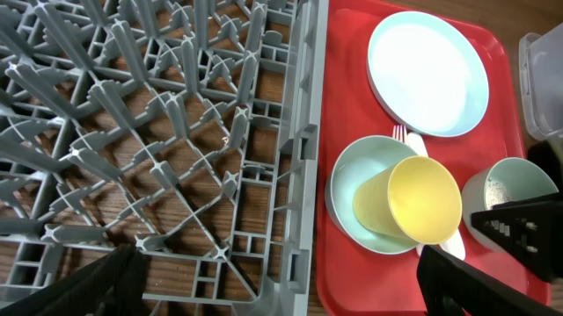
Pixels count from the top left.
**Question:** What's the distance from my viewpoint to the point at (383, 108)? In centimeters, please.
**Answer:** 36.6 centimeters

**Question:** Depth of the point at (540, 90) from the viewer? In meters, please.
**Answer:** 0.431 meters

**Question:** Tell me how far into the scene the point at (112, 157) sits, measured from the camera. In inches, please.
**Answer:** 10.9 inches

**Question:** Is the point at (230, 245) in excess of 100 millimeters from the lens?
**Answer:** Yes

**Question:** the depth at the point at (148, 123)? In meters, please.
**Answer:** 0.294 meters

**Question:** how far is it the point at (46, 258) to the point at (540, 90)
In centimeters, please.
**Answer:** 64.8 centimeters

